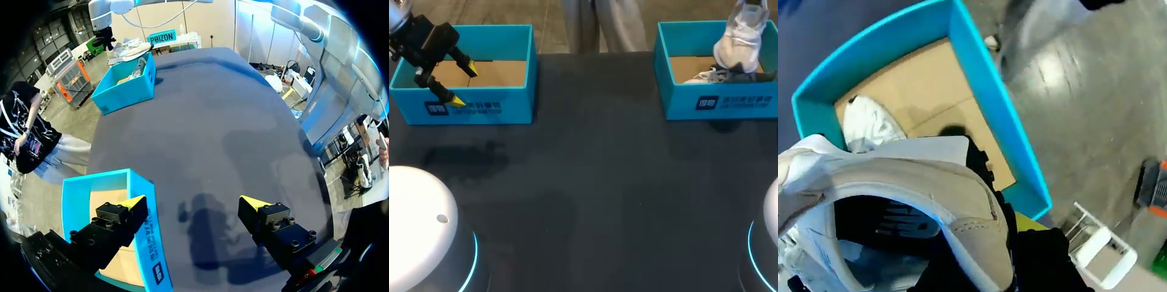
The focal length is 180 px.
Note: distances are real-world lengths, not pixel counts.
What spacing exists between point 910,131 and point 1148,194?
293.8cm

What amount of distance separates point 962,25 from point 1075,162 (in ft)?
4.992

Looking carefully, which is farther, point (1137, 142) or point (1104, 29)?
point (1137, 142)

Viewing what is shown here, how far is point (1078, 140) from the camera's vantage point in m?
1.332

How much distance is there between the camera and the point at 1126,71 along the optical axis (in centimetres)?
136.4

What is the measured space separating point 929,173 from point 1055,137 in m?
1.377

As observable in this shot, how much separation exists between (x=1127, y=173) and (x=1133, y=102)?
94.5cm

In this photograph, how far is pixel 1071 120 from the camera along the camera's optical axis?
1.290 metres

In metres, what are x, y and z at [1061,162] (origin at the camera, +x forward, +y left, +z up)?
(1.331, -0.742, -0.137)

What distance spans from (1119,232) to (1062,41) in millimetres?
2893

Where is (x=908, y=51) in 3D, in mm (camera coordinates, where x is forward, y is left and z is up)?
(293, 133, 184)

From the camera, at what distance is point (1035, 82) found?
1.182 metres

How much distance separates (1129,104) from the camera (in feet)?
4.701

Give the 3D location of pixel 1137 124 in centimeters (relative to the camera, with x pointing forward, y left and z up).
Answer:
(151.4, -213.5, 31.0)

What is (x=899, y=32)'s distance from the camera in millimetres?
215

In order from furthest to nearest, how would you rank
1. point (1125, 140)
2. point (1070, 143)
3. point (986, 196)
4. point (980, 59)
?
point (1125, 140)
point (1070, 143)
point (980, 59)
point (986, 196)

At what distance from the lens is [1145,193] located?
1519 millimetres

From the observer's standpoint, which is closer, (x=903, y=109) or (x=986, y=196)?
(x=986, y=196)

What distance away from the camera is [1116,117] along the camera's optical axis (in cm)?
140.6

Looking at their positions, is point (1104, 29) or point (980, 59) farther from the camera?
point (1104, 29)

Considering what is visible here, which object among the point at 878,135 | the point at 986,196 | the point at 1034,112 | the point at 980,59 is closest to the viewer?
the point at 986,196

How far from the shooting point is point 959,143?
0.135 meters

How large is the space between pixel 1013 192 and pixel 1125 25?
2.882 metres
